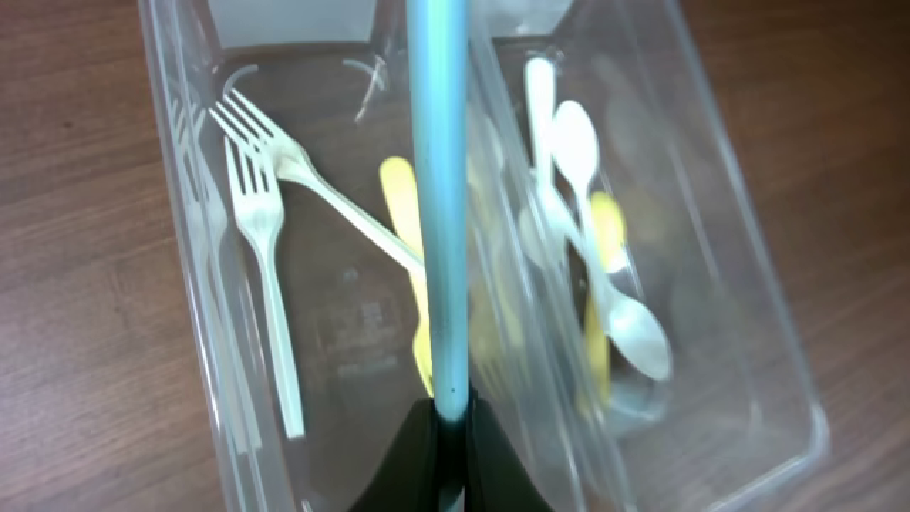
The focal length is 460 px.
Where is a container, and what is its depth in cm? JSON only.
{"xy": [693, 441], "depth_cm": 33.2}
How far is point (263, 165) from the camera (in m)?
0.28
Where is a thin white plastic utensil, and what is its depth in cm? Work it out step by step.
Location: (258, 205)
Edges: (246, 147), (303, 435)
Apparent size = √((303 − 246)² + (435 − 147)²) = 294 px
Real size ≈ 17.2 cm
Depth = focal length × real size / apparent size = 460 × 17.2 / 294 = 26.9 cm
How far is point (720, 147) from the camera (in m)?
0.40
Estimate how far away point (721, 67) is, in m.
0.42
